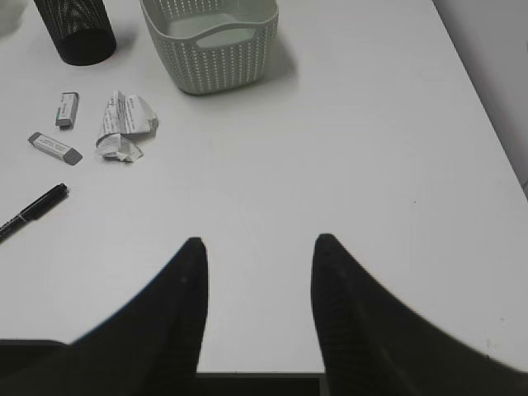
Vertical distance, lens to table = 33.7 cm
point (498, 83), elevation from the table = 1.9 cm
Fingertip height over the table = 22.5 cm
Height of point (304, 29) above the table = 0.0 cm
